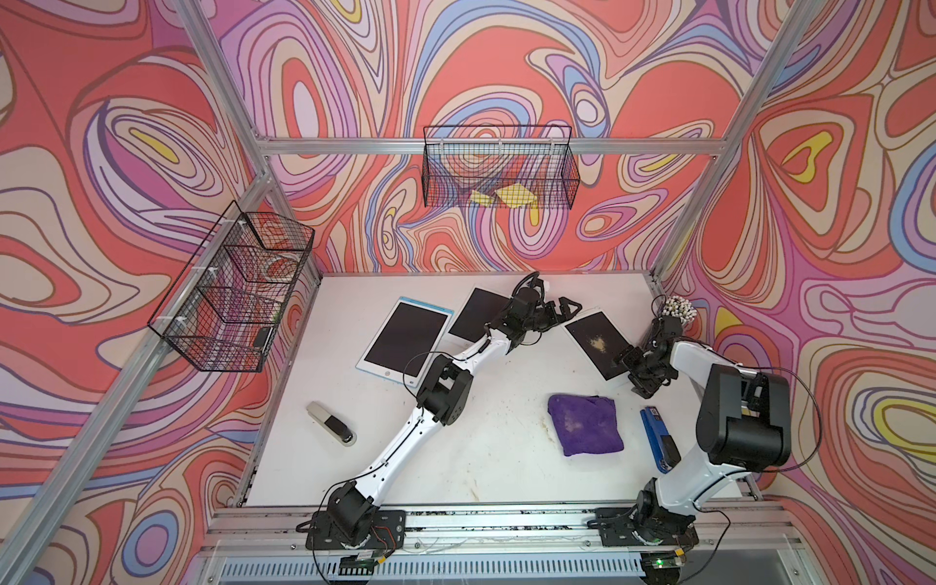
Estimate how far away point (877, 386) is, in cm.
59.6
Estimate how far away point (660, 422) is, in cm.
86.2
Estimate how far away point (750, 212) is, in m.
0.849
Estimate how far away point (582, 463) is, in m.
0.835
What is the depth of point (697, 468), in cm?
55.0
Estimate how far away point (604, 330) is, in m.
1.087
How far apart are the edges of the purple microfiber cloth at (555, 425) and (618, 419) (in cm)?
15.1
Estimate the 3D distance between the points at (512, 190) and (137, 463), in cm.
93.0
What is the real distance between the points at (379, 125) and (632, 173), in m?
0.698
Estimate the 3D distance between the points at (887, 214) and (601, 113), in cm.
56.9
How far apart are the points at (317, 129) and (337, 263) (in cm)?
44.9
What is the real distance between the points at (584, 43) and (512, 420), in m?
0.883
